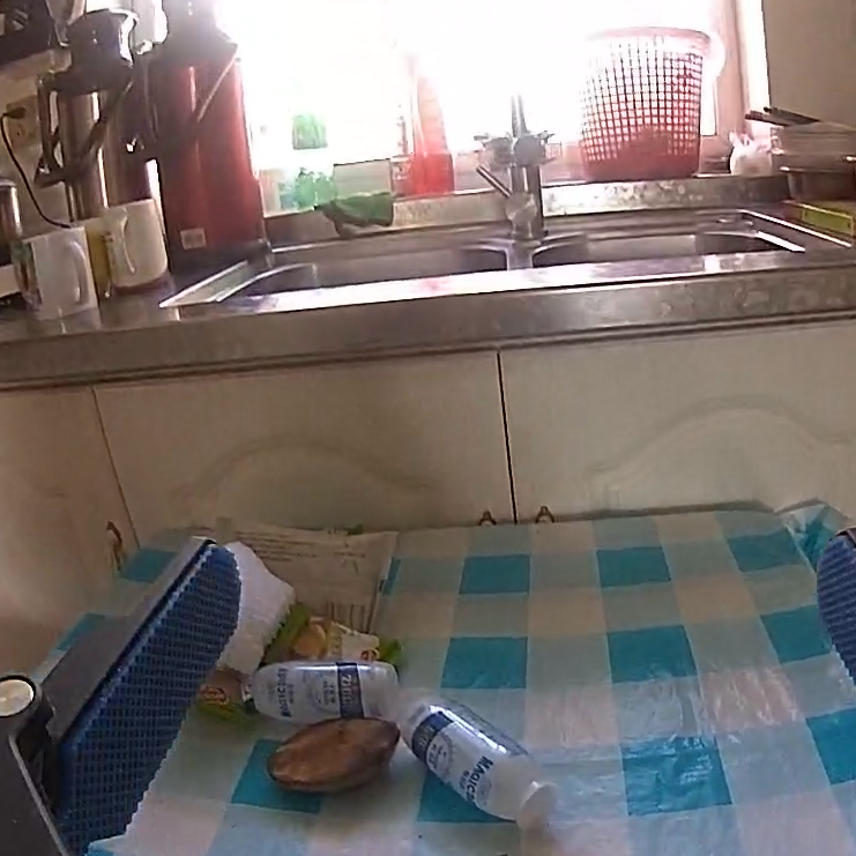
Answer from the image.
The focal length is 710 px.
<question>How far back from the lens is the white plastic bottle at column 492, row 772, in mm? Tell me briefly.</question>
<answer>307 millimeters, roughly.</answer>
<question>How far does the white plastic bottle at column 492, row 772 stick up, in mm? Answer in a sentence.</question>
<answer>I'd say 41 millimeters.</answer>
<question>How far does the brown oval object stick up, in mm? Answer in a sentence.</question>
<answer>I'd say 26 millimeters.</answer>
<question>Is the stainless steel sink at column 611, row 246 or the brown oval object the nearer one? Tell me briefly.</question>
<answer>The brown oval object.</answer>
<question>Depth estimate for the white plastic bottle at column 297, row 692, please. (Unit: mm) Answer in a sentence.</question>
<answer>Its depth is about 370 millimeters.</answer>
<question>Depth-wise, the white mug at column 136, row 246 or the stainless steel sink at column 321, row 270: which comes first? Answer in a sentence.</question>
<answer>That's the white mug.</answer>
